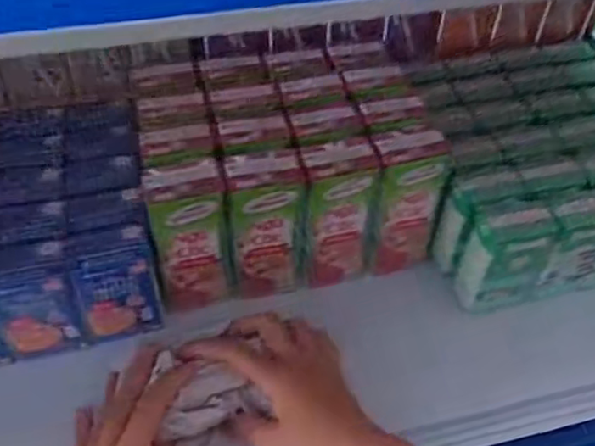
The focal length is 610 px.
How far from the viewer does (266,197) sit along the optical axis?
0.405 metres

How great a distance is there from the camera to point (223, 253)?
1.418ft

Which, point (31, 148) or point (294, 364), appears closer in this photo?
point (294, 364)

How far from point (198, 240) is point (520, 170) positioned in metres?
0.246

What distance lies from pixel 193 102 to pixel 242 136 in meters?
0.056

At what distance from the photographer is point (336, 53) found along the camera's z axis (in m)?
0.510

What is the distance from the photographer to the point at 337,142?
16.89 inches

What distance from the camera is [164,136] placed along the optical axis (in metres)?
0.436

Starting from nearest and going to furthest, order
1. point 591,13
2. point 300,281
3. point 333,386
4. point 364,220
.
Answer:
point 333,386 < point 364,220 < point 300,281 < point 591,13

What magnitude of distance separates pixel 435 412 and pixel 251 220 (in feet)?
1.762

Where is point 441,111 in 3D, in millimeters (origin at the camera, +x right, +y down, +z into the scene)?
(123, -95, 521)

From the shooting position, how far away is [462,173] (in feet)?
1.529

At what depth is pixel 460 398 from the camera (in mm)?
815

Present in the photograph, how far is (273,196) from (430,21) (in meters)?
0.256

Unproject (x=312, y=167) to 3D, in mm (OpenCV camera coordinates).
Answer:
(10, -37, 411)

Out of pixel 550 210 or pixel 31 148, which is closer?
pixel 550 210

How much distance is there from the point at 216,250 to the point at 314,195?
0.080 meters

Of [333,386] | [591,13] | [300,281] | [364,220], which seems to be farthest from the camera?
[591,13]

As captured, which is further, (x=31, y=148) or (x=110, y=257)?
(x=31, y=148)

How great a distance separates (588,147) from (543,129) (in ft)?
0.126

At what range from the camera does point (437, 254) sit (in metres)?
0.495

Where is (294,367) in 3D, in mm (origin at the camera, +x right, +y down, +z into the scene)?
(-2, 96, 405)

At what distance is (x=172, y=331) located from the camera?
420 millimetres
